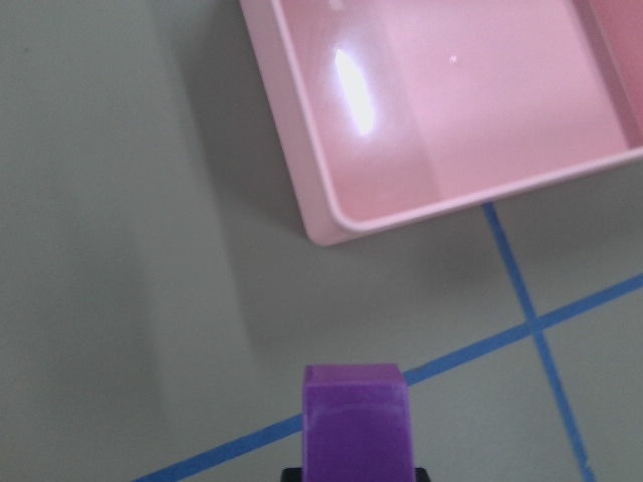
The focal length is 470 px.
Input: Looking at this photo, would you say the spot at (x=543, y=93) is nearer to the camera than the spot at (x=274, y=327)? Reply YES or NO.
Output: NO.
Input: Tell me how far into the scene the spot at (x=571, y=246) sits, measured from the camera. [cm] Number only.
Output: 36.1
Input: 20 centimeters: is the spot at (x=12, y=262) farther than that from the camera? Reply YES or NO.
Output: YES.
Input: I want to know how far the spot at (x=51, y=194) is from the camera. [cm] Number only.
Output: 29.2
Input: Quick check: how far is the spot at (x=571, y=246) from the spot at (x=543, y=93)? [cm] Number only.
Output: 12.5
